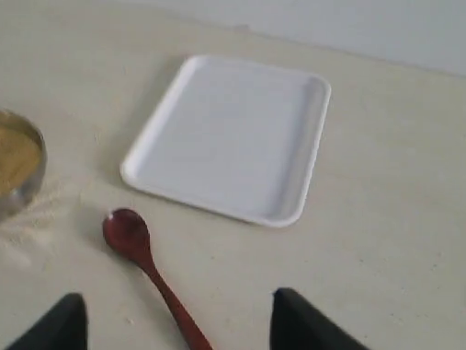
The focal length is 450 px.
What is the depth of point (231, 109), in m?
0.56
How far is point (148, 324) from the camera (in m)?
0.38
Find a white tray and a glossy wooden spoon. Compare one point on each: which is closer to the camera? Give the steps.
White tray: at (228, 145), depth ≈ 51.9 cm
Glossy wooden spoon: at (126, 232), depth ≈ 42.6 cm
Compare the depths: 42.6 < 51.9
Answer: glossy wooden spoon
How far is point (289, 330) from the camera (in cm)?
9.6
